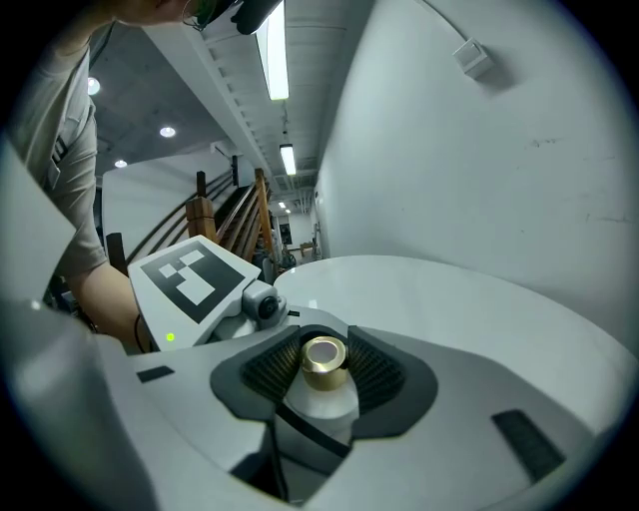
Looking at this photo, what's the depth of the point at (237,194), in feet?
13.6
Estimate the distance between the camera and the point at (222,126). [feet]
4.3
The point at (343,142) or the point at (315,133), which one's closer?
point at (343,142)
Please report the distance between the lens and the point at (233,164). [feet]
14.2
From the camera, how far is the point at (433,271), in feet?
1.3
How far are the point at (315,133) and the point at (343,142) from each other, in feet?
4.3
